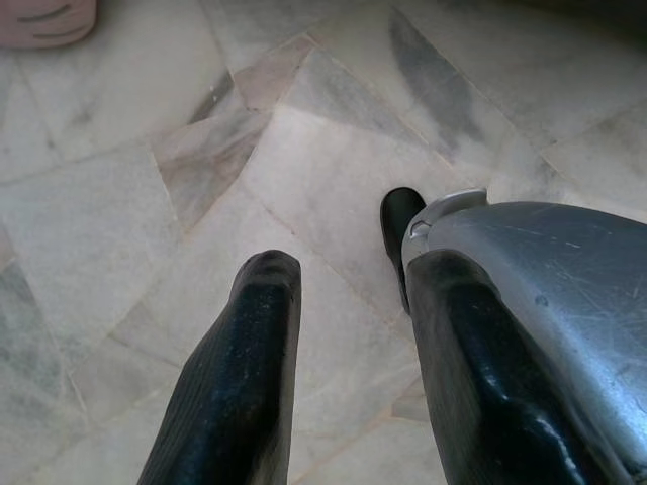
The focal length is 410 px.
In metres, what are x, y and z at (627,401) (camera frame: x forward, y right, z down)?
(0.090, 0.067, 0.036)

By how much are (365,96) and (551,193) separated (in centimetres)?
30.8

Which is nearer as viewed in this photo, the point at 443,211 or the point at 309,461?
the point at 443,211

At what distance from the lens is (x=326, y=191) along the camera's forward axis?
24.60 inches

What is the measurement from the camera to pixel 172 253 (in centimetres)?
63.5

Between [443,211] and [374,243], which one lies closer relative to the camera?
[443,211]

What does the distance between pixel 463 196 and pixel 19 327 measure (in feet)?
2.39

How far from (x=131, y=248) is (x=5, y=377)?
0.32 m

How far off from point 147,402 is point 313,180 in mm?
442

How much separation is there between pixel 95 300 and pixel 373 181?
0.48 meters

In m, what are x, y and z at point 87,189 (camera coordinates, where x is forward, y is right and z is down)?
(0.646, -0.383, -0.083)

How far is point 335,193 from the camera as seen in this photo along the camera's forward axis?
0.62m

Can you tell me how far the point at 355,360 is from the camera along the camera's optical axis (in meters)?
0.63

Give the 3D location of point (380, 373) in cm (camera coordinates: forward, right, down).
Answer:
(62.4, 8.2, 20.2)

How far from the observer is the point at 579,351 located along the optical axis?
10.1 centimetres

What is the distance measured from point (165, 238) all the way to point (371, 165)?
1.113ft

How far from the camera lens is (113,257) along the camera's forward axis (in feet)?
2.11

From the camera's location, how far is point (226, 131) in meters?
0.62

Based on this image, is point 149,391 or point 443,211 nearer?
point 443,211

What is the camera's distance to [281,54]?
2.026 ft

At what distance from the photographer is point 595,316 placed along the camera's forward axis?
4.17 inches
